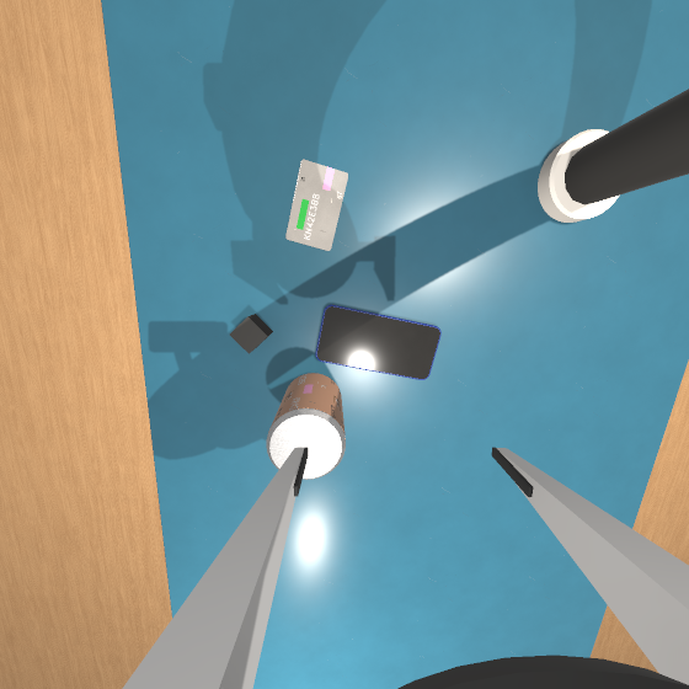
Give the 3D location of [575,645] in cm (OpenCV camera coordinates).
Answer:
(41.5, 54.1, 47.6)

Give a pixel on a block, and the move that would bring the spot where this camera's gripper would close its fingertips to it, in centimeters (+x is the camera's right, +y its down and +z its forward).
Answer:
(251, 332), offset (-13.5, -7.3, 15.1)

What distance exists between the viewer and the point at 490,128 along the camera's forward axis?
29.4 centimetres

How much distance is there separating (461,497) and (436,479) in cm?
5.4

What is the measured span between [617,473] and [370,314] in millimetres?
452

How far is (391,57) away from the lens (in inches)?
10.86

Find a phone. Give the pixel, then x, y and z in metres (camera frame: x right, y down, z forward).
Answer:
(377, 342), at (0.041, -0.002, 0.331)

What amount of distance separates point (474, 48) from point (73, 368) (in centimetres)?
142.0

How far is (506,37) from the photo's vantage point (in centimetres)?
27.7

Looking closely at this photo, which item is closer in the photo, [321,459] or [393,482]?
[321,459]

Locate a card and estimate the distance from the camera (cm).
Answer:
(316, 204), 30.1 cm

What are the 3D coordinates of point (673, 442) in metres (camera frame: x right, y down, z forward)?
(1.493, 0.444, 1.203)

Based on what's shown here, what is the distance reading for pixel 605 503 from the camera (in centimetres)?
41.3

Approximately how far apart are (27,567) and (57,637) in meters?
0.422

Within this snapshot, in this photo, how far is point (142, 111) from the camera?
0.275 m

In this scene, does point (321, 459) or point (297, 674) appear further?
point (297, 674)

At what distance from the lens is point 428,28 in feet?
0.893

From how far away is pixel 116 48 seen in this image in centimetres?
26.3

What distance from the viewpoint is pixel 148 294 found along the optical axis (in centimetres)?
31.3

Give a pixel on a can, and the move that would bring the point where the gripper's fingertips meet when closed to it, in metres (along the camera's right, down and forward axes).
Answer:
(309, 425), offset (-0.062, 0.013, 0.092)

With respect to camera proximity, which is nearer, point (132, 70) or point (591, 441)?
point (132, 70)
